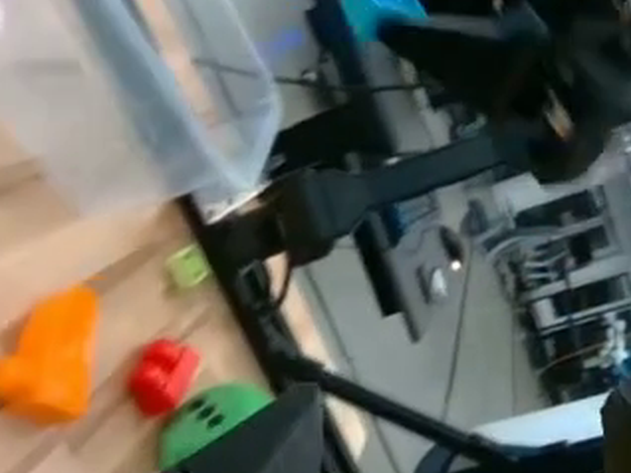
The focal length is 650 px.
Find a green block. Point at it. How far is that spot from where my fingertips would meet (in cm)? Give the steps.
Where the fingertips would meet: at (461, 406), depth ≈ 11.0 cm
Green block: at (227, 404), depth ≈ 53.6 cm
Ahead = object depth − fingertip depth = 53.6 − 11.0 = 42.6 cm
Right of the fingertips ≈ -15.6 cm
Down from the fingertips ≈ 7.3 cm
Total distance = √(ahead² + right² + down²) = √(42.6² + (-15.6)² + 7.3²) = 46.0 cm
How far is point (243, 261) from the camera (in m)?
0.695
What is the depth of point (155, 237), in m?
0.616
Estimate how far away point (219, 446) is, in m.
0.081
